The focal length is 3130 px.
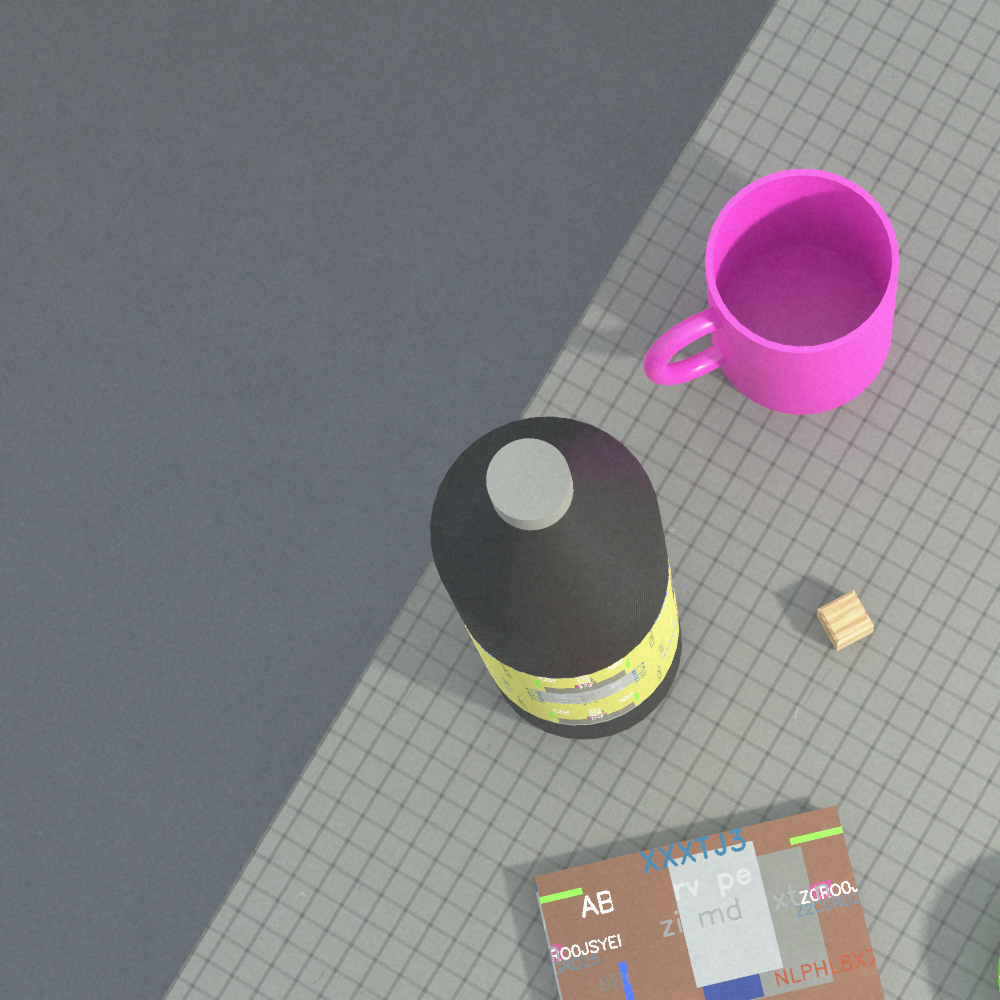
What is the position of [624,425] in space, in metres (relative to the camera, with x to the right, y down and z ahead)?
(0.057, -0.034, 1.435)

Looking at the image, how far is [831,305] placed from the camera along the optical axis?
56.51 inches

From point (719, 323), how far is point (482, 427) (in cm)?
97.4

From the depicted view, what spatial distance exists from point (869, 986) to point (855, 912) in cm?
3.2

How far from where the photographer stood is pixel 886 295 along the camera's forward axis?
133.3 cm

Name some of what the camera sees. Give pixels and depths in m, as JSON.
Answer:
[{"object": "mug", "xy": [792, 292], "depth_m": 1.438}, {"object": "bottle", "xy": [560, 574], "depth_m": 1.149}]

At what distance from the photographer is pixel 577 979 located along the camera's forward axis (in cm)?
136.7

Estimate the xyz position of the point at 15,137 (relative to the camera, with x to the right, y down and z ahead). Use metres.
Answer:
(-0.373, -0.279, 2.409)

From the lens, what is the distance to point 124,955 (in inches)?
88.74

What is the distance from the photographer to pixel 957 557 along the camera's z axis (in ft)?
4.616

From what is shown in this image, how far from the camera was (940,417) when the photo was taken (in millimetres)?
1423

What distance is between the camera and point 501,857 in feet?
4.574

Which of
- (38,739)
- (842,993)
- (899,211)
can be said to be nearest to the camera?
(842,993)

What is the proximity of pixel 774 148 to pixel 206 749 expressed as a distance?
957 millimetres

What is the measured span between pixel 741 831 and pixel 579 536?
280 mm

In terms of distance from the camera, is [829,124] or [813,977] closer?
[813,977]

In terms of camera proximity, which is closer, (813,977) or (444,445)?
(813,977)

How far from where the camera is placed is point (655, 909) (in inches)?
53.98
